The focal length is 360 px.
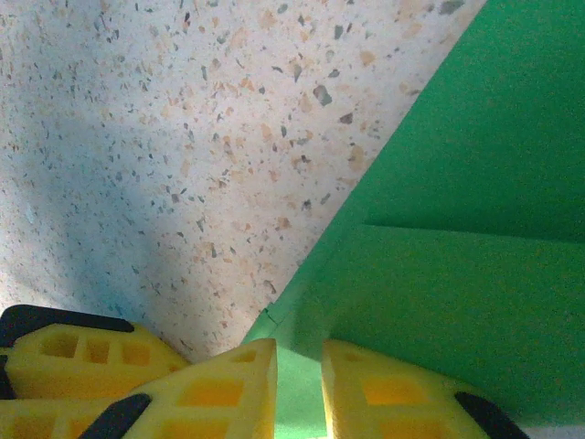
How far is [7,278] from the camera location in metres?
0.21

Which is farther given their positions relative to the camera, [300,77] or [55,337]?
[55,337]

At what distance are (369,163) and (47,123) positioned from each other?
0.14 m

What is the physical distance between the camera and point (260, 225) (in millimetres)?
96

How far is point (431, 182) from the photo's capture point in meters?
0.07

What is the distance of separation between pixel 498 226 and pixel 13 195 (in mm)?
211

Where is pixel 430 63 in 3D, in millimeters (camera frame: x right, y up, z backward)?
(25, 29, -65)

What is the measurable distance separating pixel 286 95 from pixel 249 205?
0.03m

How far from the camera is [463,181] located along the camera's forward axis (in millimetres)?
63

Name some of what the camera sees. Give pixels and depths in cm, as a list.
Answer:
- paper [457,275]: 6.6 cm

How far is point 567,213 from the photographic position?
57mm

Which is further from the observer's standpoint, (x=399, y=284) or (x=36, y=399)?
(x=36, y=399)

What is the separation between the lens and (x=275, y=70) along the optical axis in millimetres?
82

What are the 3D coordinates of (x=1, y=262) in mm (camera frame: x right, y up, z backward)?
(-173, -24, -210)

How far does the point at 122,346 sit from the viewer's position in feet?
0.41

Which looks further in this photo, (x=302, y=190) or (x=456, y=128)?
(x=302, y=190)

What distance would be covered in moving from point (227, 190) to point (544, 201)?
2.87 inches

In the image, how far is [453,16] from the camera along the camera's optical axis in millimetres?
61
